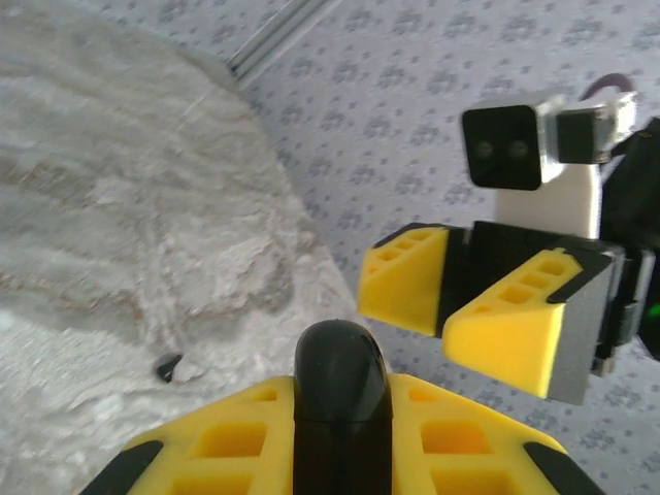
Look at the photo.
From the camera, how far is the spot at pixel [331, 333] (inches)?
The depth is 3 inches.
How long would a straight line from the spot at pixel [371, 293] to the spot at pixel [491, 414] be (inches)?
~4 inches
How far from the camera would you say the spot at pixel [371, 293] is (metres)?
That's 0.18 metres.
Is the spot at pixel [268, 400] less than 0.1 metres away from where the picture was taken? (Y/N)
Y.
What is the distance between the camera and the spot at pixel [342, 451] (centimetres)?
The camera is 7 centimetres from the spot at pixel [342, 451].
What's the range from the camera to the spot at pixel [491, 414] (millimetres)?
Somewhere near 70 millimetres.
